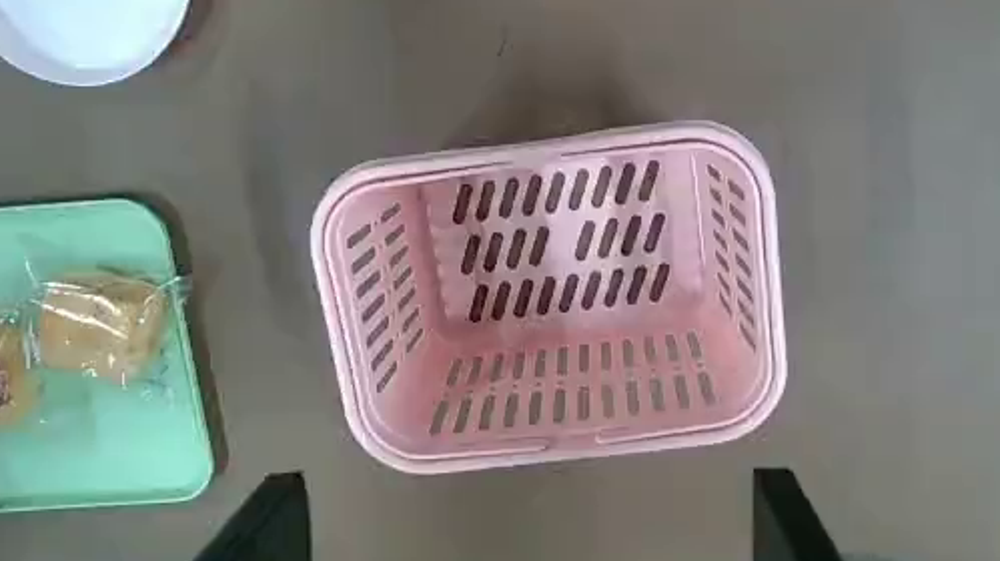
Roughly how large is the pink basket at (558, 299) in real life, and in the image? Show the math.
Physical span ≈ 27.4 cm
Edge pixels: (327, 326), (779, 273)
Apparent span = √((779 - 327)² + (326 - 273)²) = 455 px
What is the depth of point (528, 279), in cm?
62.2
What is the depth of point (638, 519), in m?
0.664
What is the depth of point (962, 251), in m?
0.604
